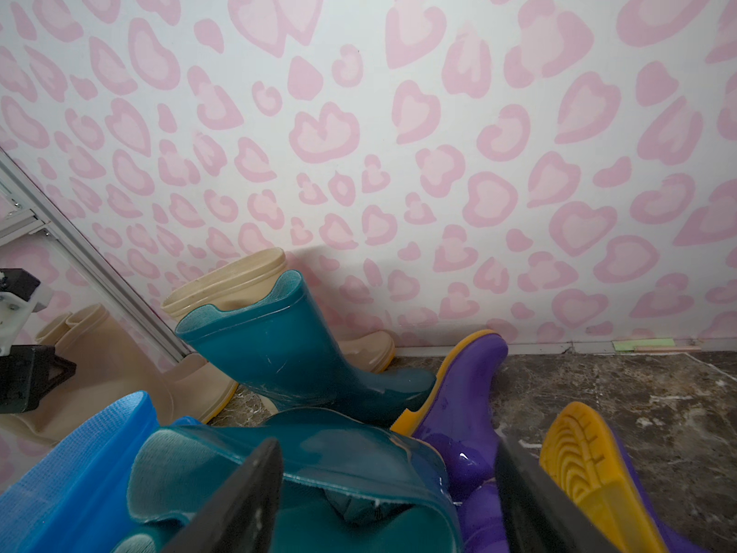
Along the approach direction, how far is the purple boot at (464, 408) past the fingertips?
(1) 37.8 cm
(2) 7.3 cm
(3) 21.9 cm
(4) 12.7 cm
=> (3)
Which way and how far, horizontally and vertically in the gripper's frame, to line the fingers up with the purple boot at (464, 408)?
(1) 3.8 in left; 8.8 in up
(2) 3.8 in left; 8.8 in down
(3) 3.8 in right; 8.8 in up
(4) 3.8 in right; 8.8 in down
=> (4)
